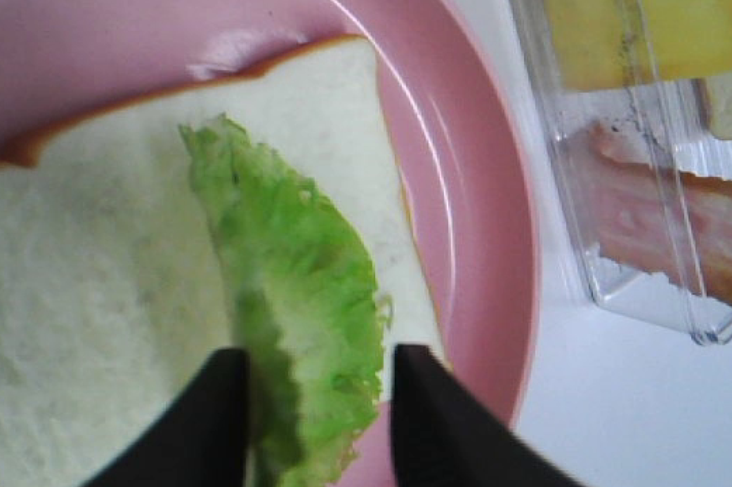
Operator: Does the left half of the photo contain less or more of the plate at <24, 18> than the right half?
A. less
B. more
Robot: B
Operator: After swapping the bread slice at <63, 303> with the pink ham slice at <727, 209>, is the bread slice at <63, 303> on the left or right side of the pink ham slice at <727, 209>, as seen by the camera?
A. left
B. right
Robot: B
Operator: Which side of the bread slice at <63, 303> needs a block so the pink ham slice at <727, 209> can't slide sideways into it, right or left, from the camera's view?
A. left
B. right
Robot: B
